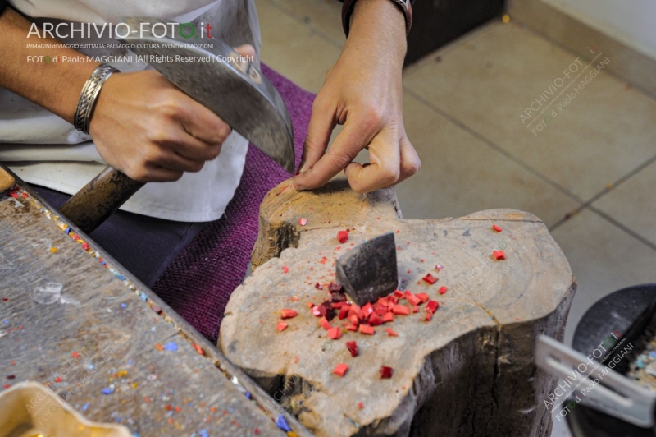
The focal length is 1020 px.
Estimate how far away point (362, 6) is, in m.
1.168
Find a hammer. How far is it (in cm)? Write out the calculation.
Location: (207, 89)
Endpoints: (60, 209), (253, 63)
Size in pixels = sqrt((253 - 60)^2 + (209 - 63)^2) = 242 px
Physical size ≈ 23.0 cm
Distance = focal length * physical size / size in pixels = 1020 * 23.0 / 242 = 96.9 cm
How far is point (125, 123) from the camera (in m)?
1.022
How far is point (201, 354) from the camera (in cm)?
89.0
